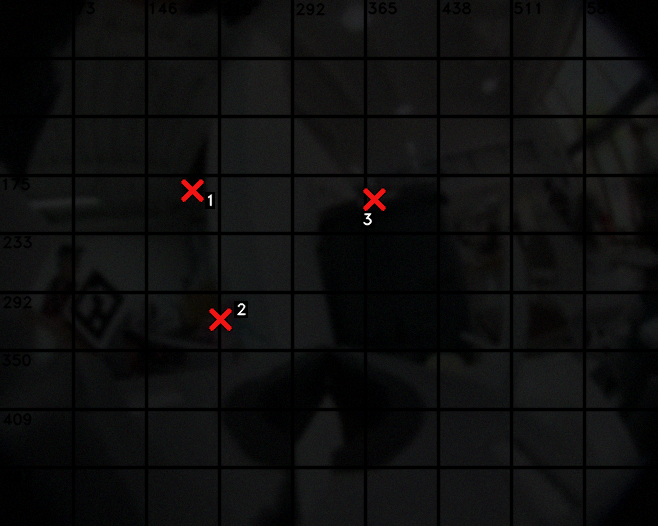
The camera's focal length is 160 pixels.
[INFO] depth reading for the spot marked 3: 50 centimeters
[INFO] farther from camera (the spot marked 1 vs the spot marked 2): The spot marked 1
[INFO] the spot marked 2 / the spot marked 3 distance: 51 centimeters
